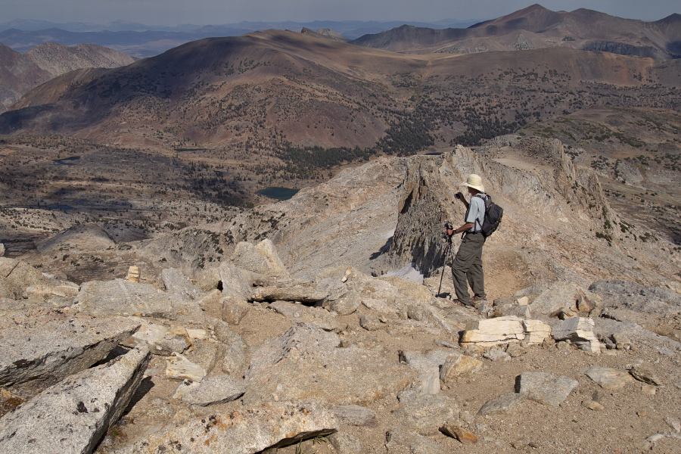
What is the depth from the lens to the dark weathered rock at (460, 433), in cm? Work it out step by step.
Edges: (441, 425), (475, 442)
Physical span across the view ≈ 33.1 cm
Span in the image = √((475 − 441)² + (442 − 425)²) = 38 px
Focal length ≈ 490 px
Distance from the camera = focal length × physical span ÷ span in the image = 490 × 33.1 ÷ 38 = 426.8 cm
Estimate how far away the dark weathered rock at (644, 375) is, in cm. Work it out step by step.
Edges: (629, 371), (660, 381)
Physical span across the view ≈ 33.7 cm
Span in the image = √((660 − 629)² + (381 − 371)²) = 33 px
Distance from the camera = focal length × physical span ÷ span in the image = 490 × 33.7 ÷ 33 = 500.4 cm
